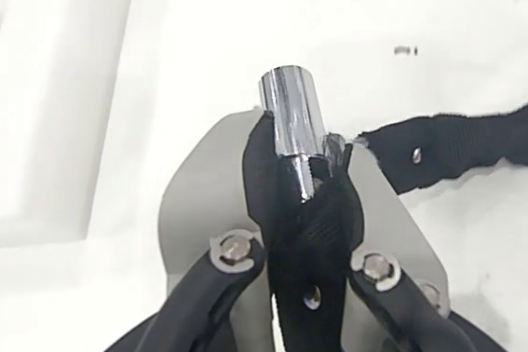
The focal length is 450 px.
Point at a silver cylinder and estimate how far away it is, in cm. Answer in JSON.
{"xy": [288, 88], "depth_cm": 13.0}
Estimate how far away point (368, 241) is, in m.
0.094
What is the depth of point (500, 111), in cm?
19.7
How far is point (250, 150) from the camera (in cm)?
10.8
